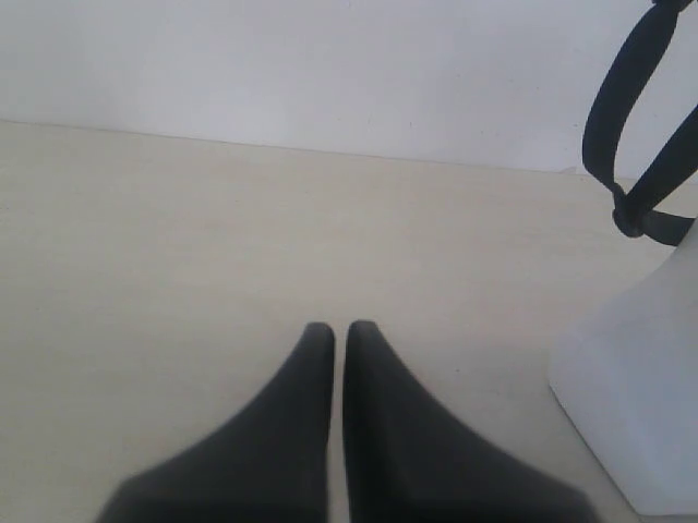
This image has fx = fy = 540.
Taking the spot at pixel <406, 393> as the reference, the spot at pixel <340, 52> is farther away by 0.56 m.
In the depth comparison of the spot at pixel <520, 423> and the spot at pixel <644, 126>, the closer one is the spot at pixel <520, 423>.
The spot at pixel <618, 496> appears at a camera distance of 0.32 m.
